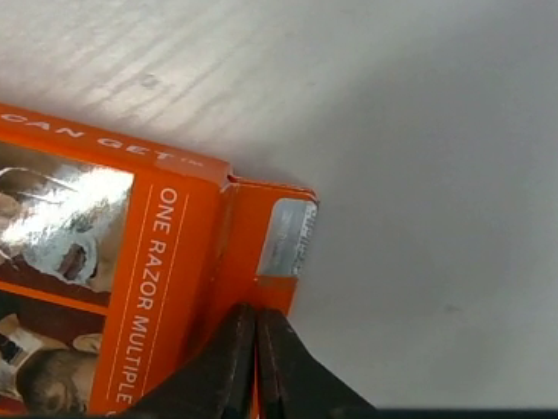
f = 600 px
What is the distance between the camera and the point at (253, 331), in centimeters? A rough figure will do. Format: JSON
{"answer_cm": 13}

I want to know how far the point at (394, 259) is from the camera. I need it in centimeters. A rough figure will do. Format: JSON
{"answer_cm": 15}

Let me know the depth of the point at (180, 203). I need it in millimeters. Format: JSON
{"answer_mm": 120}

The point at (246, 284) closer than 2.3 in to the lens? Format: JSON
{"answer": false}

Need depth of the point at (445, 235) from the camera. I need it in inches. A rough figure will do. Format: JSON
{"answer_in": 6}

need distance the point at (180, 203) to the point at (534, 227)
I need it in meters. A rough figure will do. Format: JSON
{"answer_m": 0.09}

